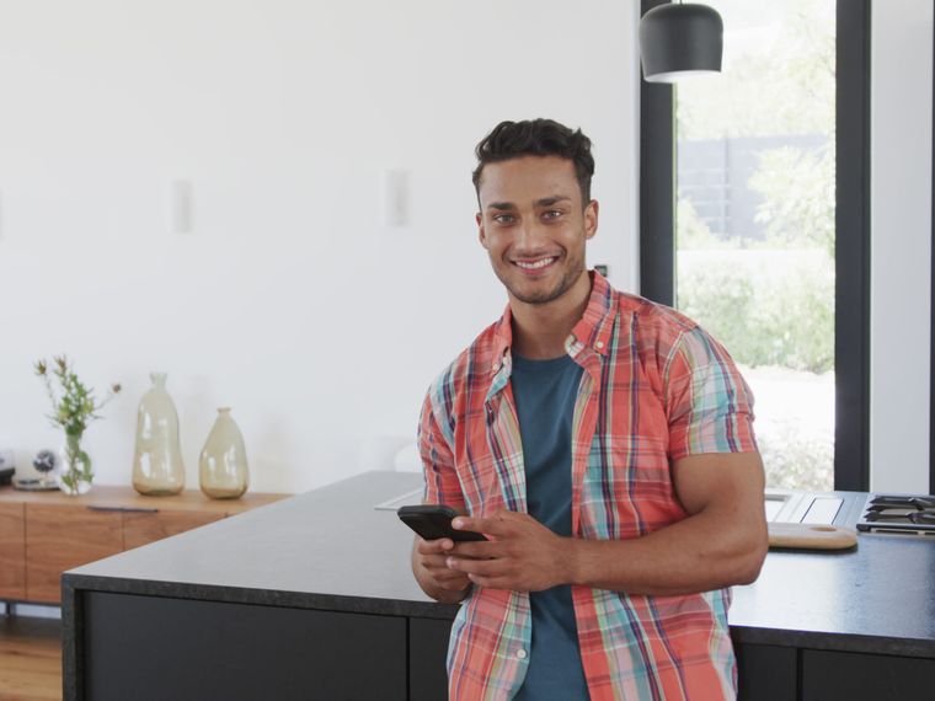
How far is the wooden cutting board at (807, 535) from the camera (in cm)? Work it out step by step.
Opposite edges: (768, 535), (858, 540)
Real span ≈ 15.9 cm
Apparent span = √((858 − 768)² + (540 − 535)²) = 90 px
Focal length ≈ 1310 px
Depth = focal length × real span / apparent span = 1310 × 15.9 / 90 = 231.4 cm
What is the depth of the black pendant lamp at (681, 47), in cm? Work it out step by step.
Opposite edges: (638, 43), (723, 43)
Real span ≈ 19.3 cm
Apparent span = 723 − 638 = 85 px
Depth = focal length × real span / apparent span = 1310 × 19.3 / 85 = 297.4 cm
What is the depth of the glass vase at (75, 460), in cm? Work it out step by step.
Opposite edges: (81, 432), (73, 495)
Real span ≈ 24.5 cm
Apparent span = √((81 − 73)² + (495 − 432)²) = 64 px
Depth = focal length × real span / apparent span = 1310 × 24.5 / 64 = 501.5 cm
